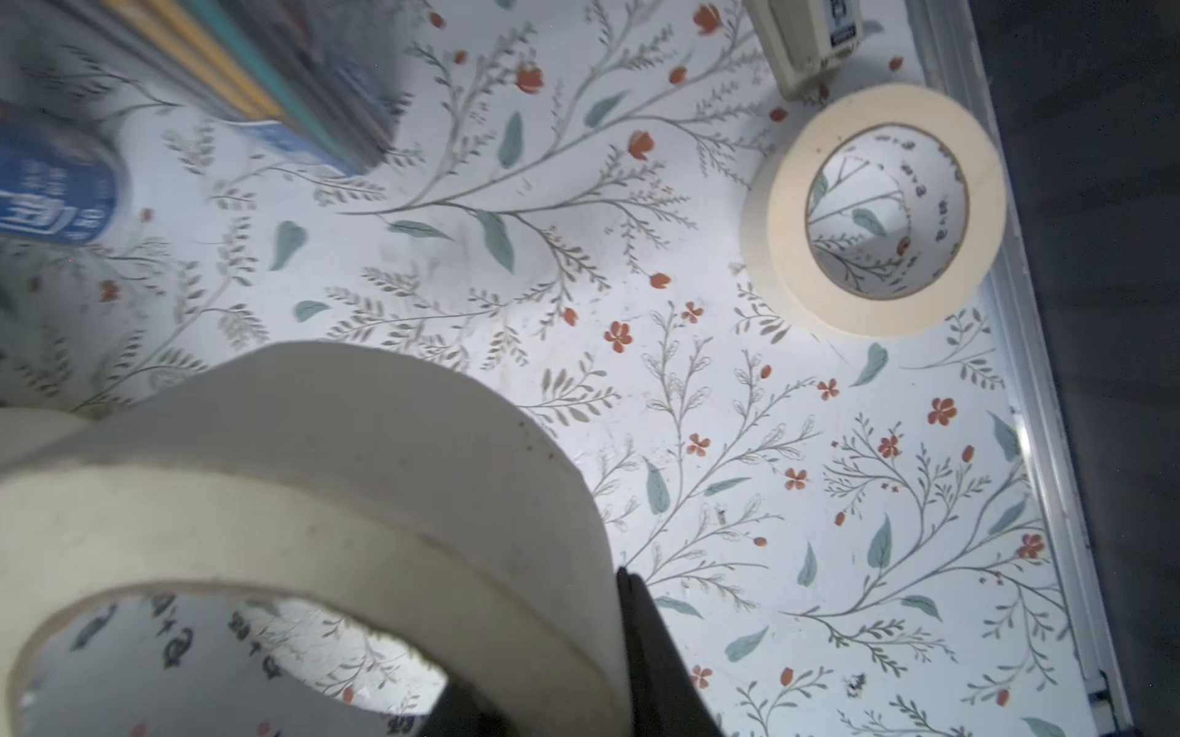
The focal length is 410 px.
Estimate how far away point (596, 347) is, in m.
0.255
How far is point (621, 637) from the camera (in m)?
0.072
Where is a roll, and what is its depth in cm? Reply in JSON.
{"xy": [874, 210], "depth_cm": 24.4}
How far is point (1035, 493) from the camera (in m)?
0.252
